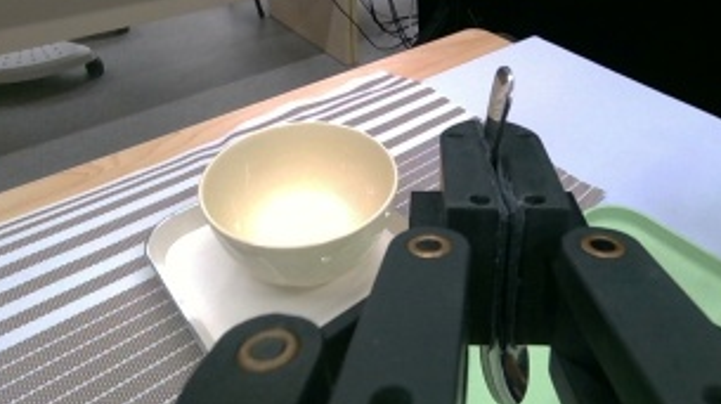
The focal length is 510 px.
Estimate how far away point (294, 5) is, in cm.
190.5
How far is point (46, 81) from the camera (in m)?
1.599
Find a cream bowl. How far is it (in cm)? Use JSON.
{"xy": [299, 185], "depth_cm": 37.3}
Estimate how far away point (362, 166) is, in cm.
36.6
